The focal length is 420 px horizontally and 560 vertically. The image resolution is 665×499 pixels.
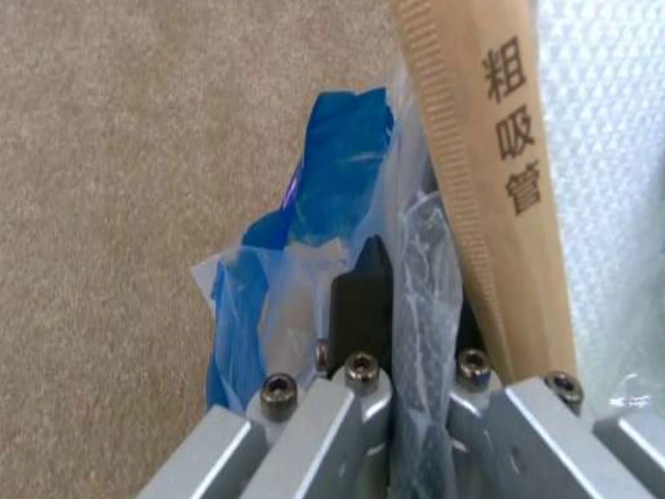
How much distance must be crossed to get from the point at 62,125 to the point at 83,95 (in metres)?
0.031

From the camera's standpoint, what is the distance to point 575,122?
0.106 metres

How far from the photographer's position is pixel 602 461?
0.217ft

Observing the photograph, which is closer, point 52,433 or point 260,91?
point 52,433

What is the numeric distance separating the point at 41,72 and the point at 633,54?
1.584 feet

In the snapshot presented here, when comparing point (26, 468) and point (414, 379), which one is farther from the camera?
point (26, 468)

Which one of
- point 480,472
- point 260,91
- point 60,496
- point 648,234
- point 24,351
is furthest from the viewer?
point 260,91

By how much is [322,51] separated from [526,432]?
0.478 metres

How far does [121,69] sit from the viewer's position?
1.427 feet

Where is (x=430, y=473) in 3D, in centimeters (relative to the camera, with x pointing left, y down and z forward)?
(-2.3, 3.9, 9.3)

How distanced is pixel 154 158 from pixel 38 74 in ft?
0.418

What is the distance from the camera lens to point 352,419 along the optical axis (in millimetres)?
85

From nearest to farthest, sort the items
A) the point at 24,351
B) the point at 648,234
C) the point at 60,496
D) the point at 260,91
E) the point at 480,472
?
the point at 480,472
the point at 648,234
the point at 60,496
the point at 24,351
the point at 260,91

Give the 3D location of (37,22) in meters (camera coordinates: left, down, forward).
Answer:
(0.296, -0.171, 0.433)

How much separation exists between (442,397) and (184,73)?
0.432 metres

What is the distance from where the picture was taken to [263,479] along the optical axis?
6.9 cm

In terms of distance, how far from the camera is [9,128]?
388 millimetres

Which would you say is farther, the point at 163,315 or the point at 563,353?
the point at 163,315

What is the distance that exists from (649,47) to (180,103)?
41.4cm

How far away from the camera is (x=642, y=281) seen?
5.05 inches

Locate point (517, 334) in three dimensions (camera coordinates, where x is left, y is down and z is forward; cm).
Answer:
(-4.4, 1.5, 9.6)

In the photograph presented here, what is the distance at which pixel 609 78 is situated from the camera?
10.5cm

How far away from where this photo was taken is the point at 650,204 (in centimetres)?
12.0
